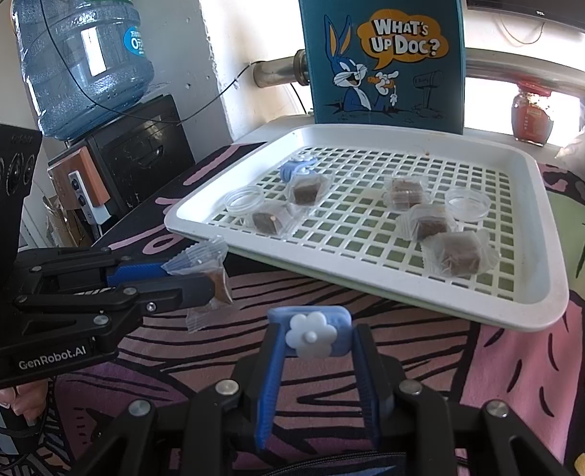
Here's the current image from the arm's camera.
Quick check: how far is the spot at pixel (212,41) from the spot at pixel (357,341)? [meters] Answer in JSON. -> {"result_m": 0.571}
Report the depth value at the spot at pixel (321,11). [meters] Answer in JSON. -> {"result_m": 0.369}
Please determine whether the spot at pixel (281,156) is closer to the camera than the spot at pixel (212,41). Answer in JSON. -> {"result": true}
How far is the spot at pixel (79,137) from me, looking through this camera? [meters] Answer in JSON. -> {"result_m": 0.403}
Can you tell how far the spot at pixel (357,341) is from the camera? [meters] Answer in JSON. -> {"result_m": 0.107}
